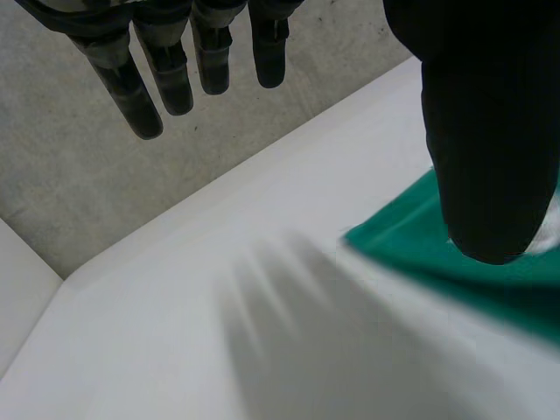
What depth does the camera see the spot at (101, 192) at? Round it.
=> The spot at (101, 192) sits about 0.62 m away.
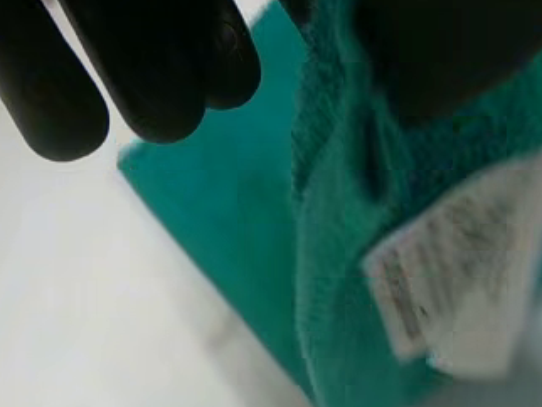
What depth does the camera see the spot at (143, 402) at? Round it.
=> The spot at (143, 402) sits about 0.29 m away.
